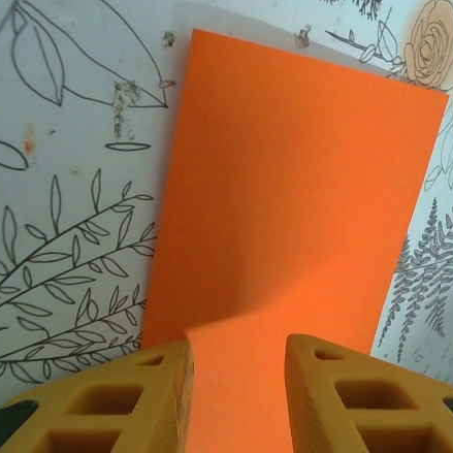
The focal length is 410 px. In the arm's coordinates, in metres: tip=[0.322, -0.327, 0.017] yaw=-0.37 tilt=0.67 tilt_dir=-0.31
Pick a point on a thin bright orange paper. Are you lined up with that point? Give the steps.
Thin bright orange paper: pixel (301, 153)
Going straight down, the gripper lands at: (222, 342)
Error right in the image ~ 0.023 m
Error up in the image ~ 0.042 m
Image right, in the arm's axes = (cos(yaw), sin(yaw)) = (cos(-0.37), sin(-0.37)) = (0.932, -0.362)
Image up, in the arm's axes = (-sin(yaw), cos(yaw)) = (0.362, 0.932)
Move = error right * image right + error up * image up = 0.023 * (0.932, -0.362) + 0.042 * (0.362, 0.932) = (0.037, 0.031) m
Target = tip + move = (0.322, -0.327) + (0.037, 0.031) = (0.359, -0.296) m
Distance to move = sqrt(0.037**2 + 0.031**2) = 0.048 m
Lined up (within 0.02 m)? 0.048 >= 0.02, so no
